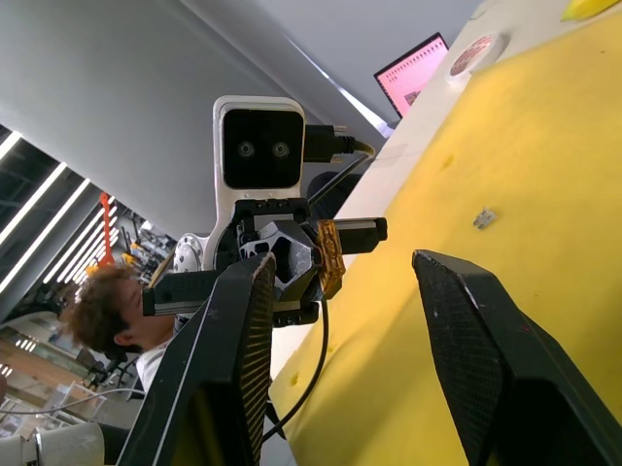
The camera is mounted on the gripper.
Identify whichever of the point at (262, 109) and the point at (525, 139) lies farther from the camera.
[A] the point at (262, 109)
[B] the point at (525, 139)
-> B
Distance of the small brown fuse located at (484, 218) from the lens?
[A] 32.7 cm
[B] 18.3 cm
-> A
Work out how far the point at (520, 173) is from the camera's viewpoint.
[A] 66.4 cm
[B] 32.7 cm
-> B
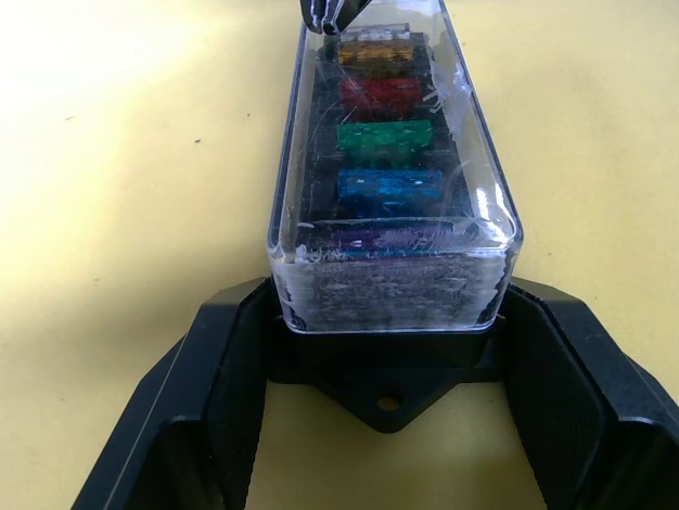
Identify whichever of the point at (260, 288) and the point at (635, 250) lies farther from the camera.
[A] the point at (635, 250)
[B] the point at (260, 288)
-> A
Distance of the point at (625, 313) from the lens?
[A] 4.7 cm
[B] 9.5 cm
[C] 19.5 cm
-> B
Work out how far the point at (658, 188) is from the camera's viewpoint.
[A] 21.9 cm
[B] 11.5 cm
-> B
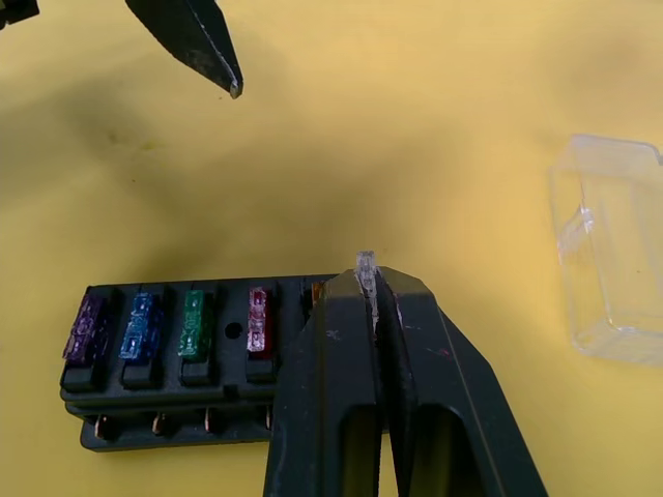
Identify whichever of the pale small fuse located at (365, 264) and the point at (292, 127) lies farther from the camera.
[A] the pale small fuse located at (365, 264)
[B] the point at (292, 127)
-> B
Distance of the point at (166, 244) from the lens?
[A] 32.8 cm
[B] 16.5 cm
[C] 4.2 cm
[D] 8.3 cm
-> B
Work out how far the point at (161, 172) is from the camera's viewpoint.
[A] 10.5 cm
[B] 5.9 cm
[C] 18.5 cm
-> C
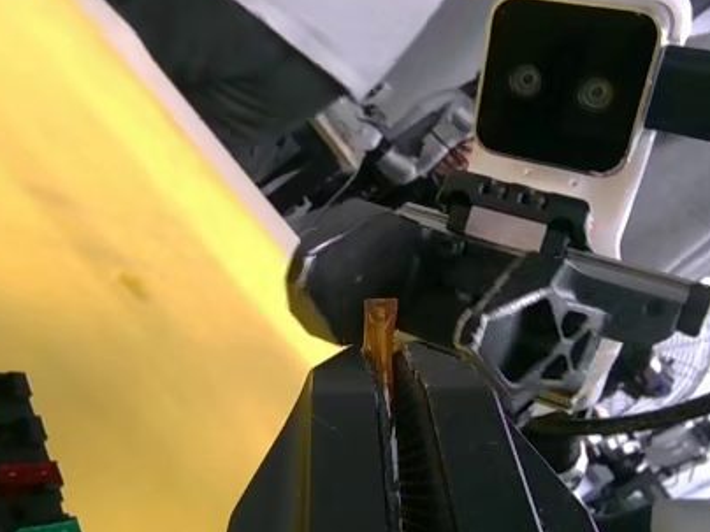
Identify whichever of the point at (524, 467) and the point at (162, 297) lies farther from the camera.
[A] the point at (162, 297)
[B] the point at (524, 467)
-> A
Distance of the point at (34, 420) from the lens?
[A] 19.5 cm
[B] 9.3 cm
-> A
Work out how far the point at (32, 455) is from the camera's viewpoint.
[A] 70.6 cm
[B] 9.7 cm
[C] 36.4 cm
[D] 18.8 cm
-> D
